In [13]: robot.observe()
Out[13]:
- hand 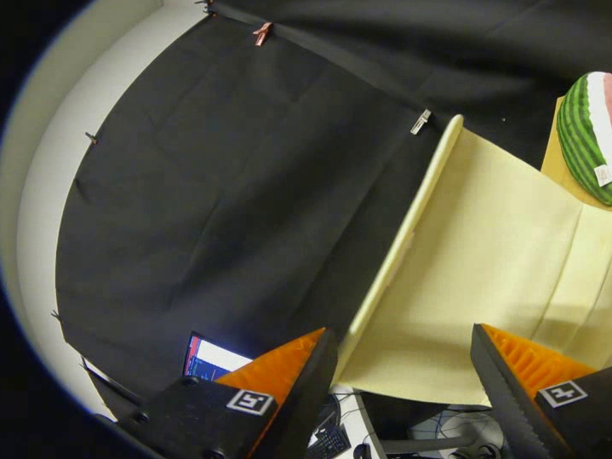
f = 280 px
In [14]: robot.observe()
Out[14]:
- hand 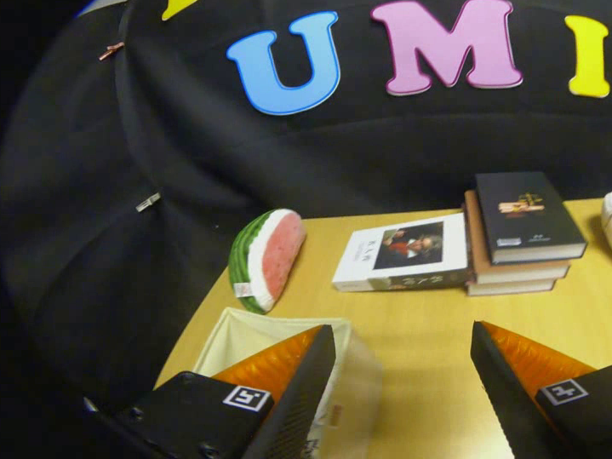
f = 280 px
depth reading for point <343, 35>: 53.0 centimetres
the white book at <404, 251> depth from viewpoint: 50.6 centimetres
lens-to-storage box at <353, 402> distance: 26.3 centimetres
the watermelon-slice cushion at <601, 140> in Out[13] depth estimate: 21.4 centimetres
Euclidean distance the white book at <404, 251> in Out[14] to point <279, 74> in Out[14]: 60.8 centimetres
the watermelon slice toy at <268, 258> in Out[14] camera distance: 60.6 centimetres
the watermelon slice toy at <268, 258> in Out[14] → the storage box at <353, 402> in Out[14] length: 39.6 centimetres
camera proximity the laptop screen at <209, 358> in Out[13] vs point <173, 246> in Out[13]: the laptop screen at <209, 358> in Out[13]
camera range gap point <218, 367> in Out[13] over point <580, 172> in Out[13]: 30.8 centimetres
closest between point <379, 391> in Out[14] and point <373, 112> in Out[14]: point <379, 391> in Out[14]
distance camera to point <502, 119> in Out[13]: 65.7 centimetres
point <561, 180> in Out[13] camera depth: 40.3 centimetres
